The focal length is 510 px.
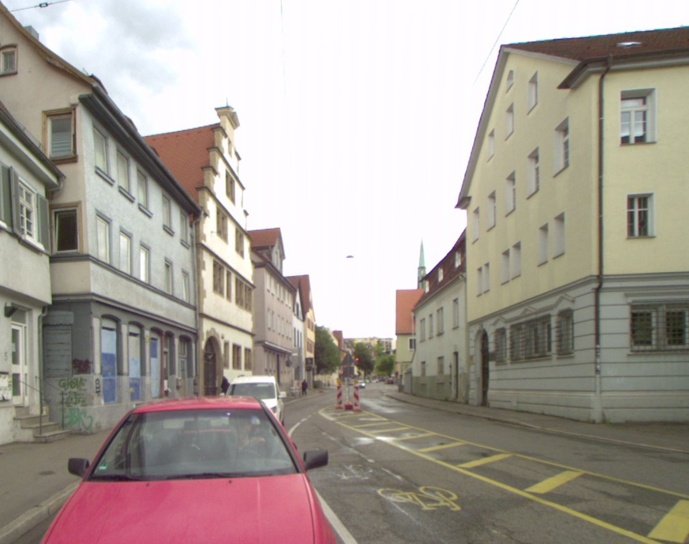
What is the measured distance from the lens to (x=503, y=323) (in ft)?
80.2

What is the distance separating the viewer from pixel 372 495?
6.92 metres

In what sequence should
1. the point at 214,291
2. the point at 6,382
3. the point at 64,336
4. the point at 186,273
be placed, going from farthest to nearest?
the point at 214,291, the point at 186,273, the point at 64,336, the point at 6,382

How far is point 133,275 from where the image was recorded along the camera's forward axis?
1662cm

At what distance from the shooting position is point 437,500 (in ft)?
22.0

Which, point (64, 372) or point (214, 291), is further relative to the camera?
point (214, 291)

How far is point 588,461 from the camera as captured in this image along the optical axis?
34.7 ft

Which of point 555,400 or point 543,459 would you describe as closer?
point 543,459

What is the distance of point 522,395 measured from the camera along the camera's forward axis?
21827 mm

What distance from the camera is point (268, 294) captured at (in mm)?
38321

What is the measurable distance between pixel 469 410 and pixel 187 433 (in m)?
23.1

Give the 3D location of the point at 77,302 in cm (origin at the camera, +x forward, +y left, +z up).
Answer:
(1309, 742, -71)

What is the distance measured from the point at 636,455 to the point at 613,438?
2.78m

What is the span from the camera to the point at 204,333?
2355cm

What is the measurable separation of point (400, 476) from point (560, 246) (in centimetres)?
1385

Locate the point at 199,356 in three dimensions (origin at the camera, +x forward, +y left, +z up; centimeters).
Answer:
(2281, 687, -382)

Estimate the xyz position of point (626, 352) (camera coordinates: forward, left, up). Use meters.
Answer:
(17.25, -8.36, -2.62)

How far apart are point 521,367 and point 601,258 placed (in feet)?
20.9

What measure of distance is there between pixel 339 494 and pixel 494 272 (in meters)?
20.2

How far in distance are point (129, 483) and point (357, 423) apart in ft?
49.7

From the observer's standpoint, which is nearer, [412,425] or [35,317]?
[35,317]

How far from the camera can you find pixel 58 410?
496 inches

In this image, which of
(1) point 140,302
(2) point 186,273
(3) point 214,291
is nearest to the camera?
(1) point 140,302
